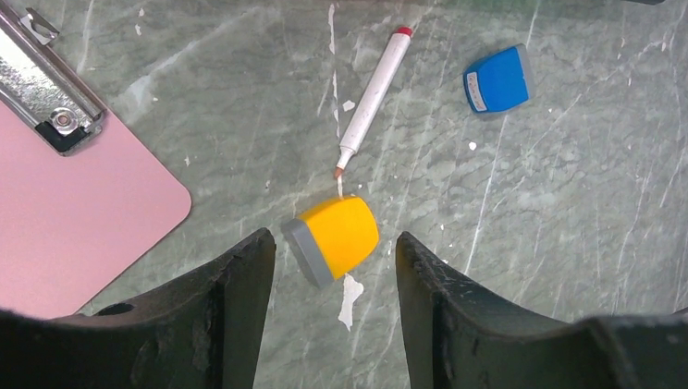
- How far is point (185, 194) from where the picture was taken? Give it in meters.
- 0.218 meters
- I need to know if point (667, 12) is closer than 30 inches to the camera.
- yes
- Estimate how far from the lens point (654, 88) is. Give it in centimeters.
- 42.4 centimeters
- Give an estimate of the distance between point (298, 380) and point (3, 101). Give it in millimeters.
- 221 millimeters
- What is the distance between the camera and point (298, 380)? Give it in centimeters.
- 26.3 centimeters
